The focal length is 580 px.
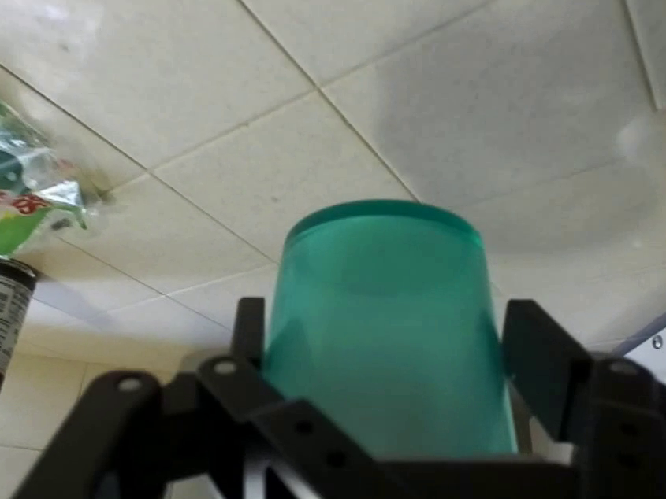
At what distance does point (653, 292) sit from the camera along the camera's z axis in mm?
380

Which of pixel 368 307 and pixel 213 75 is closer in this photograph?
pixel 368 307

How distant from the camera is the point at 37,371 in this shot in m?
0.582

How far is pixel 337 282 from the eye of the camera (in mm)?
153

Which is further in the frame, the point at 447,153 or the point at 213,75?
the point at 447,153

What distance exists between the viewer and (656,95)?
0.782 ft

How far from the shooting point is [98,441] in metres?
0.092

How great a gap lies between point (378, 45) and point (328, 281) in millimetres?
110

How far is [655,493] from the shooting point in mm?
82

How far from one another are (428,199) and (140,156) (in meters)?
0.149

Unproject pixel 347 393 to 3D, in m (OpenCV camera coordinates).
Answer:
(0.003, 0.033, 0.134)

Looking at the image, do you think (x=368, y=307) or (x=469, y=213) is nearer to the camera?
(x=368, y=307)

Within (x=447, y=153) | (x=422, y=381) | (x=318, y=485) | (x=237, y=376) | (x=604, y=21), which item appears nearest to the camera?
(x=318, y=485)

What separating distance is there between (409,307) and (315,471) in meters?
0.070

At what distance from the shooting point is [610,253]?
34.2 cm

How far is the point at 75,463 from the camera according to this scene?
87 mm

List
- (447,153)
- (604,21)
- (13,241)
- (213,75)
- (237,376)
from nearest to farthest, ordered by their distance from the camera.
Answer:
(237,376) < (604,21) < (213,75) < (447,153) < (13,241)

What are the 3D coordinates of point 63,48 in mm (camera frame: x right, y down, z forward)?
(-109, -82, 227)

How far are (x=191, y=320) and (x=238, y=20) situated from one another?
30.1 centimetres

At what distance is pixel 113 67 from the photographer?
235 mm

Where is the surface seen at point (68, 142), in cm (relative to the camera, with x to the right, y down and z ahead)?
(-13.2, -5.3, 27.8)

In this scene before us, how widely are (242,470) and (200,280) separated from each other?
1.016ft

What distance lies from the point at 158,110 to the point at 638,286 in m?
0.302
